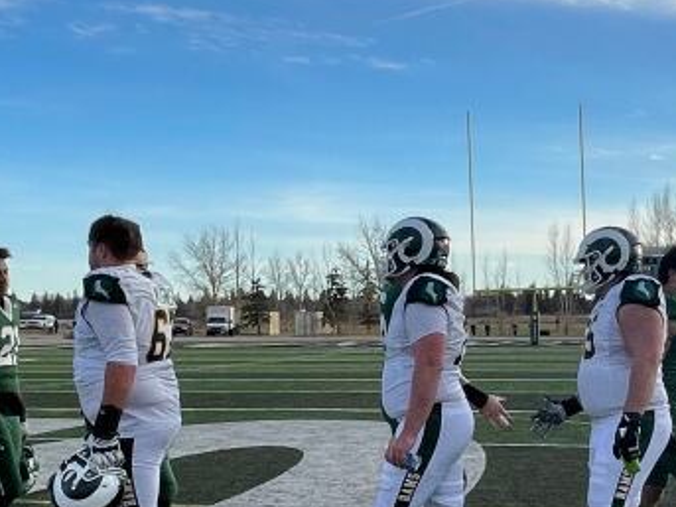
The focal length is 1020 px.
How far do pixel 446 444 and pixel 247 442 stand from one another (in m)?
8.17

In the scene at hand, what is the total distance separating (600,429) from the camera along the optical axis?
5.03 m

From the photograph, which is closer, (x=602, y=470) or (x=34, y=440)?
(x=602, y=470)

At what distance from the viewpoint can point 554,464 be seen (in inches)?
415

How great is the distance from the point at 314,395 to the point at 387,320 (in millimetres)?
14503

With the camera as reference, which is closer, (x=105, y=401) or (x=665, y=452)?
(x=105, y=401)

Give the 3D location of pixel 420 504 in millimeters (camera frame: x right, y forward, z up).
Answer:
(392, 4782, -1194)

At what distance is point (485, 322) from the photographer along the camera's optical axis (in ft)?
209

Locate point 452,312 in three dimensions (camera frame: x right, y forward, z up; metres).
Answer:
(0.55, 4.86, -0.28)

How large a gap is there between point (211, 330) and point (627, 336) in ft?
223

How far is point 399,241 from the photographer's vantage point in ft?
16.5

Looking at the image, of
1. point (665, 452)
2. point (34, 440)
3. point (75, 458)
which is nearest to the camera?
point (75, 458)

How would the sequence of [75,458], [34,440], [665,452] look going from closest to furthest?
[75,458] < [665,452] < [34,440]

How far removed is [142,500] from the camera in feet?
15.7

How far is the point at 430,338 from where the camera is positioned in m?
4.67

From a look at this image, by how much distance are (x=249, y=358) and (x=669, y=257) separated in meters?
30.0

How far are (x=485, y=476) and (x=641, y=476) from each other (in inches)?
199

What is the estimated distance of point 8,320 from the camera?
21.7ft

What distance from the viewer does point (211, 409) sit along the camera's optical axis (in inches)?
679

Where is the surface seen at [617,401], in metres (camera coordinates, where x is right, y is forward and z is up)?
(1.40, 4.95, -0.73)

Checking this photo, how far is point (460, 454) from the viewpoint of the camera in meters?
4.88

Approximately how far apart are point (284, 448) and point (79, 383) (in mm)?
7421

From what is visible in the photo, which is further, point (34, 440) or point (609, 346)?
point (34, 440)
